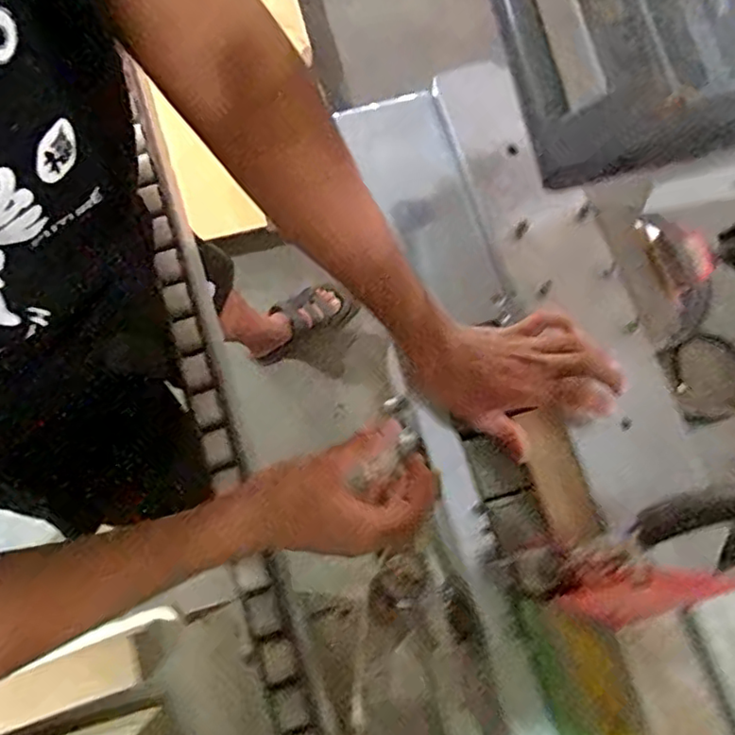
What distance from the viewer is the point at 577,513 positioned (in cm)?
57.0

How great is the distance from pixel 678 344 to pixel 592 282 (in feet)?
0.34

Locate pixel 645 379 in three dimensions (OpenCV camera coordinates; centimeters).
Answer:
(27.8, 1.2, 60.9)

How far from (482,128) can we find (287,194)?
39.9 centimetres

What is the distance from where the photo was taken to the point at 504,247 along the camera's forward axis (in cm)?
66.4

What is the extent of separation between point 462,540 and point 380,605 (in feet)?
0.70

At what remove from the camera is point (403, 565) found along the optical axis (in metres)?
0.75

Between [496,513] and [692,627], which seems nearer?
[692,627]

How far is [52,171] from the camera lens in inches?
13.04

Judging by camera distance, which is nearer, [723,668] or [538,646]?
[723,668]

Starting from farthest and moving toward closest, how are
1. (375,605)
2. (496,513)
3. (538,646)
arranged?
(375,605)
(496,513)
(538,646)

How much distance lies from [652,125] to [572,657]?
361mm

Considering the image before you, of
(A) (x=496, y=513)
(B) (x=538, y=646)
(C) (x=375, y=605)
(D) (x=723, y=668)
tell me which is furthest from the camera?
(C) (x=375, y=605)

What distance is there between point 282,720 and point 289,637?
6.9 cm

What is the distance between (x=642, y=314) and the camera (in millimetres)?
627

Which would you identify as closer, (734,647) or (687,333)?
(734,647)

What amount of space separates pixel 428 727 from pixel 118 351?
565 mm

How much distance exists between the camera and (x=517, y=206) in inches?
26.13

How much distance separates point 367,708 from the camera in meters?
0.74

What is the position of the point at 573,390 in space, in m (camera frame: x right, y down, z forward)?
(0.190, 0.021, 0.561)

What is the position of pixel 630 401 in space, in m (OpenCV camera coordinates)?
(0.265, 0.034, 0.615)

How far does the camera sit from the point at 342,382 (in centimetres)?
158.1

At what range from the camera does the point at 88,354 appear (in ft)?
1.75
